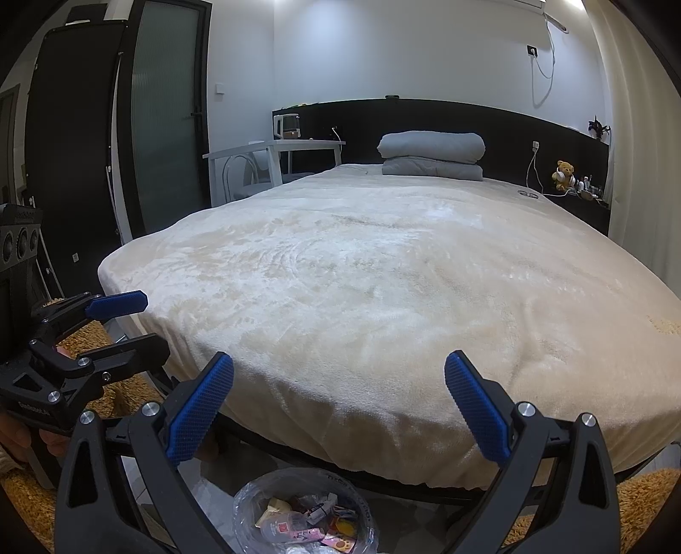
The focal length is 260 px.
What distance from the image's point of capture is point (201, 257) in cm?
42.1

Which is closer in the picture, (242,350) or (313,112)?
(242,350)

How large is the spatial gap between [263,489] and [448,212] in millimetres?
721

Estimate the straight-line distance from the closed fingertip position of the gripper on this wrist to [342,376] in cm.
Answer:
10.5

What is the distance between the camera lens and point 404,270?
33.5 cm

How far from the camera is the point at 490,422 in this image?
7.0cm

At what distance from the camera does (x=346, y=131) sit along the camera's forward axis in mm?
1907

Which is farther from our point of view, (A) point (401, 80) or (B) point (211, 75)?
(A) point (401, 80)

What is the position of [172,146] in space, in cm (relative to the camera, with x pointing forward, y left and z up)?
(124.2, 103.6, 85.9)

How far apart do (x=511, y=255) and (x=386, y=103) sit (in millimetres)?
1904

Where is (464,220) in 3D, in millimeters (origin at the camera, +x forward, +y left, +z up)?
(527, -288, 140)

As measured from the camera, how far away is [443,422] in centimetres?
18.4

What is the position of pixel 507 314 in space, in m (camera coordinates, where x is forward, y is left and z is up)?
(0.254, -0.198, -0.036)

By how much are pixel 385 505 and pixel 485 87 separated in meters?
2.464

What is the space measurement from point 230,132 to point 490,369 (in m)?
2.132

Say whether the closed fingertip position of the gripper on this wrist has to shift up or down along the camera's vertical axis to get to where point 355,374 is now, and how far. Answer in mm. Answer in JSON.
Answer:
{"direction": "down", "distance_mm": 44}

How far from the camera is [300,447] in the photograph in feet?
0.921

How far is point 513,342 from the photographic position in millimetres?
216

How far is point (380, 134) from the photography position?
5.990 ft

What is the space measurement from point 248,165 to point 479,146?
5.441ft

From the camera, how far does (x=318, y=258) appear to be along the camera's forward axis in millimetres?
394

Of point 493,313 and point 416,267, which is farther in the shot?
point 416,267

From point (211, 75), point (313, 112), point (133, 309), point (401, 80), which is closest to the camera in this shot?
point (133, 309)

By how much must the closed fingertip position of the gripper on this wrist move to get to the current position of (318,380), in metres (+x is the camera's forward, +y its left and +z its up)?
(0.097, 0.018, -0.052)

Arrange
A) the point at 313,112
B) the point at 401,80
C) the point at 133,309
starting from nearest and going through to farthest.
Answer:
the point at 133,309
the point at 401,80
the point at 313,112

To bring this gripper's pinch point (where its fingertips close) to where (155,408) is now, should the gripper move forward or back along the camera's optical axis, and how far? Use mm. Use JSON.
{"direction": "back", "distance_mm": 67}

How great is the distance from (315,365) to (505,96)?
230.4 centimetres
